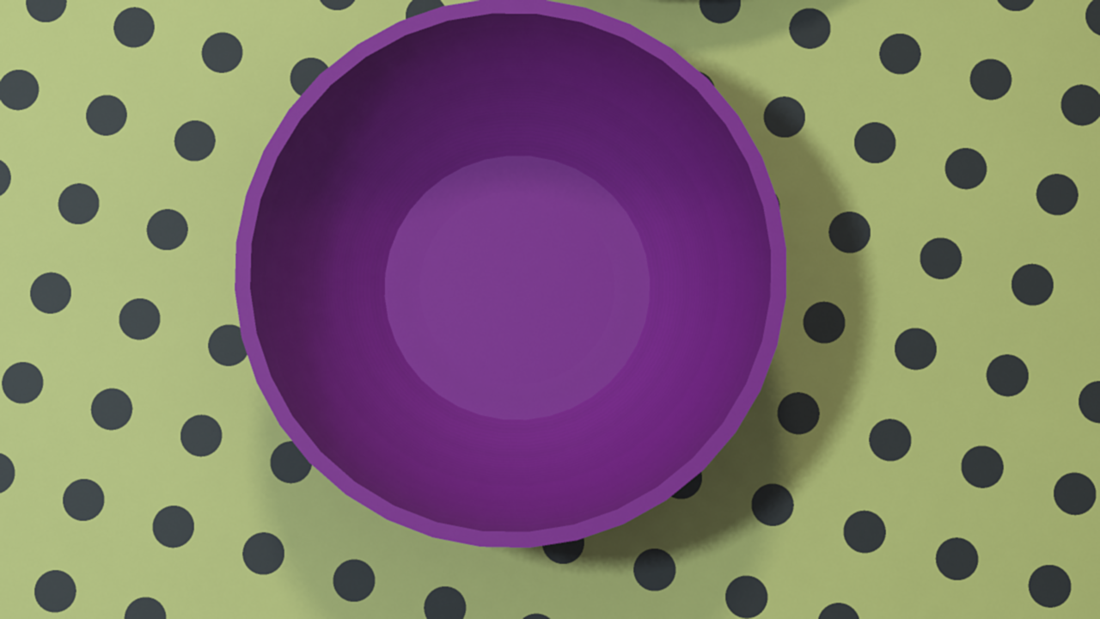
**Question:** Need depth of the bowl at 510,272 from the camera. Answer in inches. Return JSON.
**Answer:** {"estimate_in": 16.4}

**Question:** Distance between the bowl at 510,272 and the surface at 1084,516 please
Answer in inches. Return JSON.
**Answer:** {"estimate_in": 5.1}

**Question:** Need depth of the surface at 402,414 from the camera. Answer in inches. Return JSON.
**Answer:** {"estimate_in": 16.1}

